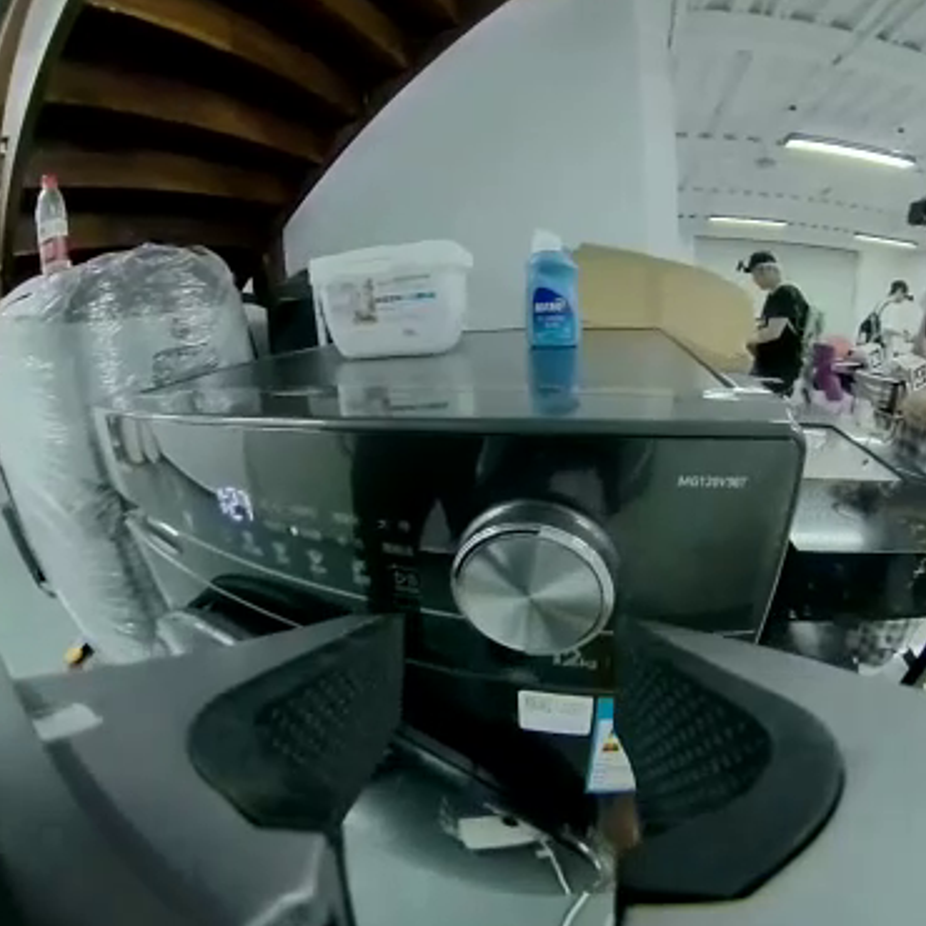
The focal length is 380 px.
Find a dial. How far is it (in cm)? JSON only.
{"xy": [534, 574], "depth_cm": 13.3}
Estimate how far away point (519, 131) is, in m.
1.258
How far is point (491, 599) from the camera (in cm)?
14.0
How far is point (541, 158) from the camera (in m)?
1.292
